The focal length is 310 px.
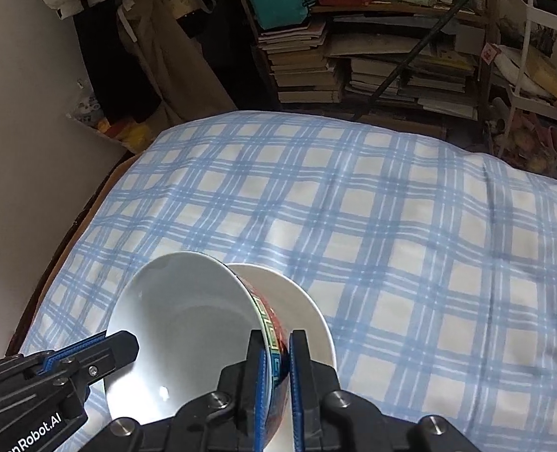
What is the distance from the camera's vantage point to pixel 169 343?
0.152 metres

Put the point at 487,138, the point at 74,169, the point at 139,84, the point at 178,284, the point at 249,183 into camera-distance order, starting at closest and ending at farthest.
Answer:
the point at 178,284
the point at 249,183
the point at 487,138
the point at 139,84
the point at 74,169

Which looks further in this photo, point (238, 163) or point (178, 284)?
point (238, 163)

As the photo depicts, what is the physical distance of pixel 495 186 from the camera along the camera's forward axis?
10.27 inches

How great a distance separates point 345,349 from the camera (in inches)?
8.15

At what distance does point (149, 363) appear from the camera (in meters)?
0.144

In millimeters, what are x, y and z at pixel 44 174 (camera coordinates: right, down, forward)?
(-826, -209, 865)

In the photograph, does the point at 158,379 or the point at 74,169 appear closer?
the point at 158,379

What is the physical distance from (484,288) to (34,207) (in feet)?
4.042

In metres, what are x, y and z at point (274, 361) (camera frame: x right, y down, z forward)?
(-0.001, 0.049, 0.104)

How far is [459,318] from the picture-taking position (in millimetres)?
204

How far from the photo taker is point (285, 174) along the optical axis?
33.4cm

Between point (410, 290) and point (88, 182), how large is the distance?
3.939ft

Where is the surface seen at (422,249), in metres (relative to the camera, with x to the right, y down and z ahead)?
(0.120, 0.017, 0.239)

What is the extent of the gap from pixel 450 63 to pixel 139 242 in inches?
34.56

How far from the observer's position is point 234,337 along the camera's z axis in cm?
15.1

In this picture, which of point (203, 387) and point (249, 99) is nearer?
point (203, 387)

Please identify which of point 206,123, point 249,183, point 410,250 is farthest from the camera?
point 206,123

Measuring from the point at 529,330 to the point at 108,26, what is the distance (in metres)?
1.066

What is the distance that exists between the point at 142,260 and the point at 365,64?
815 millimetres

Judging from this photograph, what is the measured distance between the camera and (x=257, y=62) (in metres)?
0.904

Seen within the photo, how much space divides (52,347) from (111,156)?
3.275ft

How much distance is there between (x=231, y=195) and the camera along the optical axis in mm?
340
